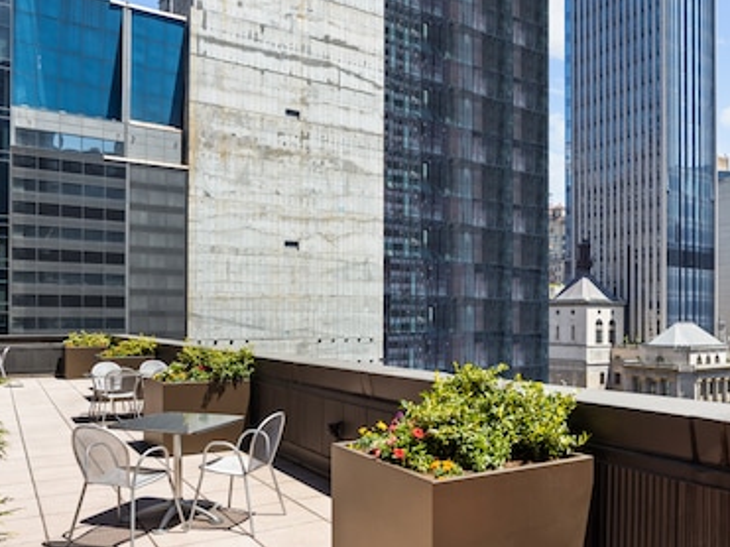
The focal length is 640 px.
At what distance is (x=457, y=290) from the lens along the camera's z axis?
6005 centimetres

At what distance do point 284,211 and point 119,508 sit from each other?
43.2 m

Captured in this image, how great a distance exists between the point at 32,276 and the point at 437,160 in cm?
3473

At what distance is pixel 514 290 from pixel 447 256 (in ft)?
28.3

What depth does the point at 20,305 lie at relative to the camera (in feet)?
139

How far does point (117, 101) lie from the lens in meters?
45.5

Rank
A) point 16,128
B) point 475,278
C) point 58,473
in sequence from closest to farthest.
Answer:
point 58,473
point 16,128
point 475,278

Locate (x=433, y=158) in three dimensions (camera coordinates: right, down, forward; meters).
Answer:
(6.49, -10.68, 59.77)

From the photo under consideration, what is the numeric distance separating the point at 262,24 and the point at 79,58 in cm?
1275

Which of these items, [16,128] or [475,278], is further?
[475,278]

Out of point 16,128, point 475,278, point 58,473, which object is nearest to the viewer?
point 58,473

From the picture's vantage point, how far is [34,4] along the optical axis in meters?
44.7

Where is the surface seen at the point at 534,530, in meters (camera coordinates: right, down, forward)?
(0.98, 1.49, 3.64)

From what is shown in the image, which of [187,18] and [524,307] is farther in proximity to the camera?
[524,307]

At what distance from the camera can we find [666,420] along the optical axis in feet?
11.6

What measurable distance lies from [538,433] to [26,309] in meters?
45.0

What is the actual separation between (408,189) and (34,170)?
29.1 m

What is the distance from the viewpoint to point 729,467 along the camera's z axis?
3251 mm

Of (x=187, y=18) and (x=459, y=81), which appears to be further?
(x=459, y=81)

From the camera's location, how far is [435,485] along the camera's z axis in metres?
3.30

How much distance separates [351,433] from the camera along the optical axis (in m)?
6.86

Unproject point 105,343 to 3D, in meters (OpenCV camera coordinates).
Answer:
(-6.99, 1.90, 17.81)

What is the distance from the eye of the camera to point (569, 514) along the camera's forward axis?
3.77 m
